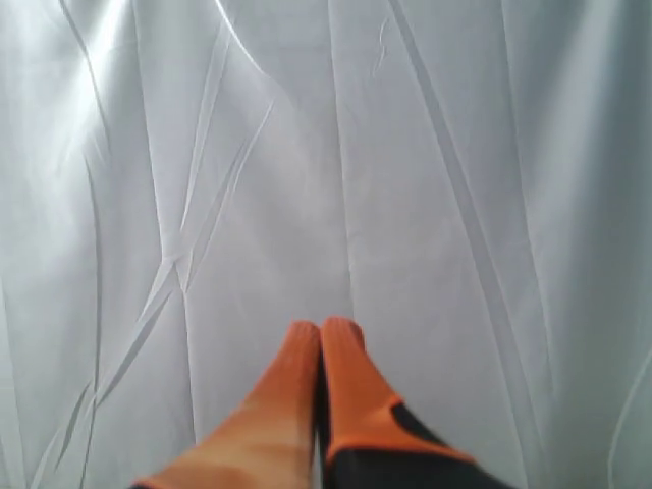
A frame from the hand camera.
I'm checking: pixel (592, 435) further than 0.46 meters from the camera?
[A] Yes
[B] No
A
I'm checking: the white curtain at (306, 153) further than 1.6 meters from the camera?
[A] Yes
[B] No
B
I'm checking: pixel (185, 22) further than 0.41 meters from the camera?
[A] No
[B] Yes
B
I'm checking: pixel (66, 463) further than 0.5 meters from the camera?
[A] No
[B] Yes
B
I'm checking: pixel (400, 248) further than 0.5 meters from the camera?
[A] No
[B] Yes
B
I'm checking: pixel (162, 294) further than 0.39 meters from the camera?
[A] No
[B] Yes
B
